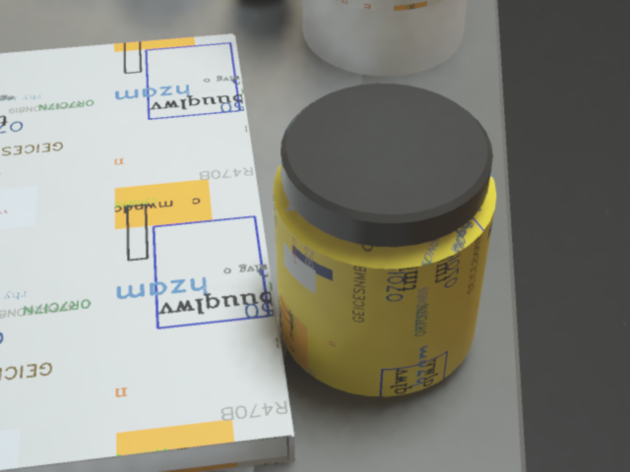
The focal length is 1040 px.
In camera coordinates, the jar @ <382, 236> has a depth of 33.6 cm.
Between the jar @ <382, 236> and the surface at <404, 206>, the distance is 1.2 cm.
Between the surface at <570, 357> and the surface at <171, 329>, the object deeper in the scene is the surface at <570, 357>.
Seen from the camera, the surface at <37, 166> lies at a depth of 46.8 cm.
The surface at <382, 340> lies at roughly 36.9 cm from the camera.
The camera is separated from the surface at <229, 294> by 41.4 cm.
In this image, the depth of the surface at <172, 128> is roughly 48.7 cm.
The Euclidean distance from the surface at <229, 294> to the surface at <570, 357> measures 96.2 cm.
